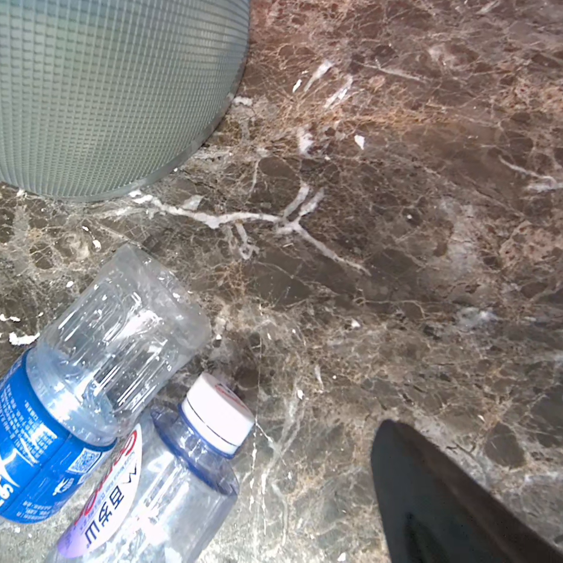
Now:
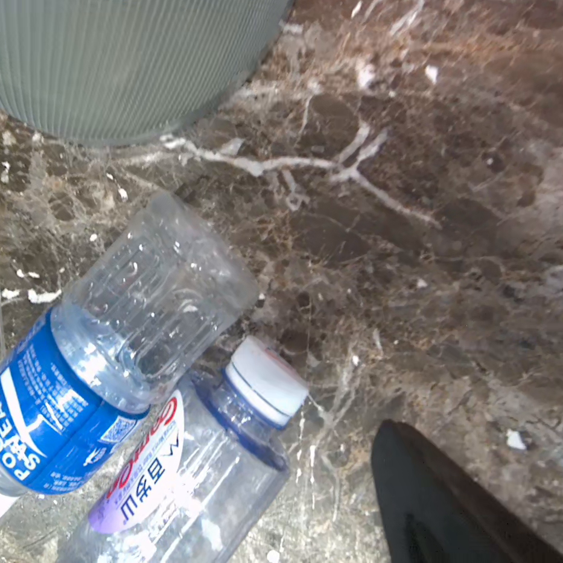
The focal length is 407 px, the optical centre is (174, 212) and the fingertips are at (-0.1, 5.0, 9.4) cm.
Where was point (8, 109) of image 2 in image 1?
out of view
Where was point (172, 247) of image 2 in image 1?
[131, 296]
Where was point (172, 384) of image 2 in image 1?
[133, 418]
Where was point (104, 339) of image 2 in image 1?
[72, 378]
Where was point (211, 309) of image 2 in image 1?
[166, 350]
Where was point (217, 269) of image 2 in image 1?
[172, 314]
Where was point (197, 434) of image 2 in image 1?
[154, 464]
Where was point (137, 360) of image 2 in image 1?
[102, 397]
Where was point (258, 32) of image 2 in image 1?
[209, 106]
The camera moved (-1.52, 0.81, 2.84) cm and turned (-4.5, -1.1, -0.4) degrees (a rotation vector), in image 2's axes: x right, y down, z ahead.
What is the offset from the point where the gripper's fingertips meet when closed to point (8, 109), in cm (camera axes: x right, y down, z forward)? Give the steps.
In image 1: out of view, so can't triangulate
Estimated depth: about 19.0 cm
Right of the camera: about -7.8 cm
Down from the camera: about -4.5 cm
From the fingertips = (right, down, depth) - fingertips = (-7.8, -4.5, 19.0) - (-0.1, 5.0, 9.4) = (-7.7, -9.5, 9.6) cm
Would closing now pinch that exact spot? no
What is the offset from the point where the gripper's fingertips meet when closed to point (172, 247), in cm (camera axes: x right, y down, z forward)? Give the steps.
In image 1: (131, 296)
Lens distortion: small
With the camera's turn undone = (131, 296) rotated by (4.5, 1.1, 0.4) degrees = (139, 263)
Shift in x = 139 - 172 = -33 px
Pixels from centre = 139 - 174 = -35 px
Depth = (focal length * move right - pixels from centre * move ahead) / shift = (407 * (-1.52) - (-35) * 2.84) / (-33) = (-618.64 - (-99.4)) / (-33) = -519.24 / (-33) = 15.7 cm
Right of the camera = (x - centre x) * depth / focal length = (172 - 174) * 15.7 / 407 = -0.1 cm
Down from the camera = (y - centre y) * depth / focal length = (247 - 212) * 15.7 / 407 = 1.4 cm
From the fingertips = (right, down, depth) - fingertips = (-0.1, 1.4, 15.7) - (-0.1, 5.0, 9.4) = (0.0, -3.6, 6.3) cm
Would closing now pinch that exact spot? no
